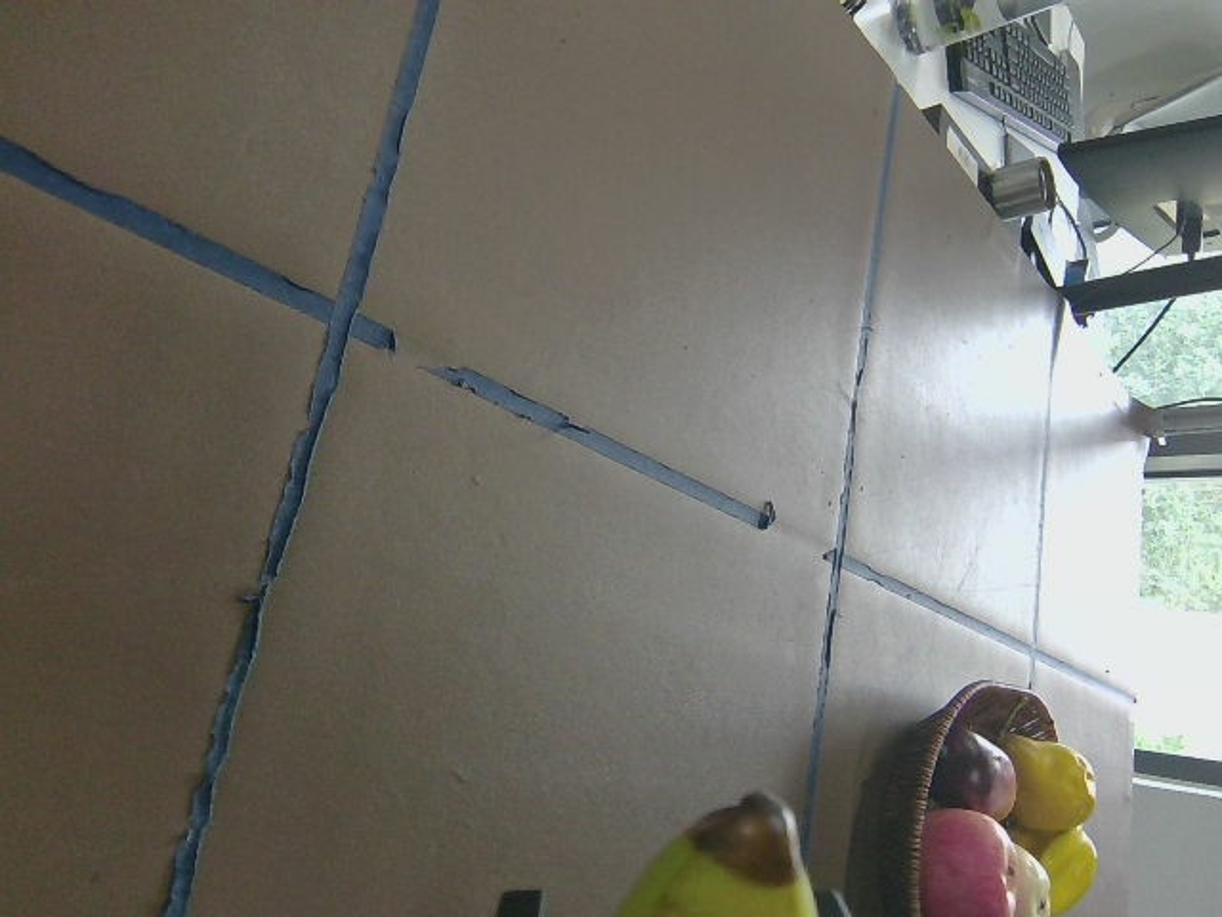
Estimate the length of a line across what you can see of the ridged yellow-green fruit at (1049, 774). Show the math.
True size ≈ 6.9 cm
Endpoints: (1049, 742), (1049, 830)
Apparent size = 830 - 742 = 88 px
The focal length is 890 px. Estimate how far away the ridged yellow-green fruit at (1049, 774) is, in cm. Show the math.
Distance = focal length * true size / apparent size = 890 * 6.9 / 88 = 69.8 cm
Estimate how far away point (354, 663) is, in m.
0.340
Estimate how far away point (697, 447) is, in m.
0.503
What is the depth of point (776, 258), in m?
0.572
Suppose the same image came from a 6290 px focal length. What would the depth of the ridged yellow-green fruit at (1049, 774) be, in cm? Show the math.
Distance = focal length * true size / apparent size = 6290 * 6.9 / 88 = 493.2 cm
